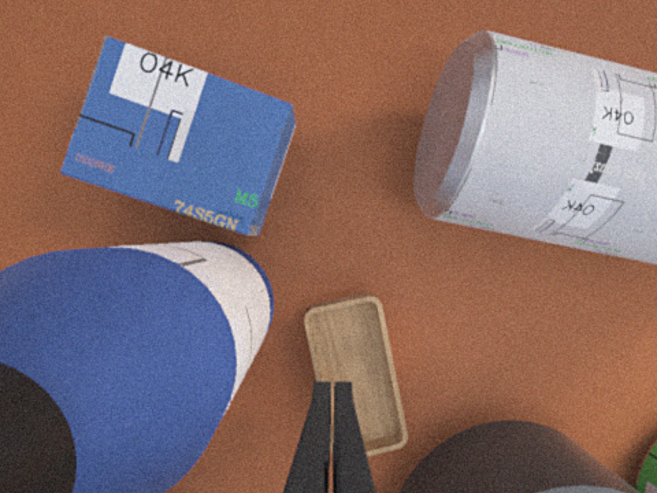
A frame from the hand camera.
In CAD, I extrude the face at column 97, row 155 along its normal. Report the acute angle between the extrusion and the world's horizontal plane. 90 degrees.
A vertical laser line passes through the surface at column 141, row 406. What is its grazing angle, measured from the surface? 30 degrees.
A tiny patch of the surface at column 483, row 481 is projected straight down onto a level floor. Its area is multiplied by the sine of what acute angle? 0 degrees.
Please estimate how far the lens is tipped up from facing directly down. 2 degrees.
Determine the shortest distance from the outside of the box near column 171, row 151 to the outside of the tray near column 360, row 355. 0.04 metres.
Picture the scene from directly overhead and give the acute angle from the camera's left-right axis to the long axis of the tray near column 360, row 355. 79 degrees.
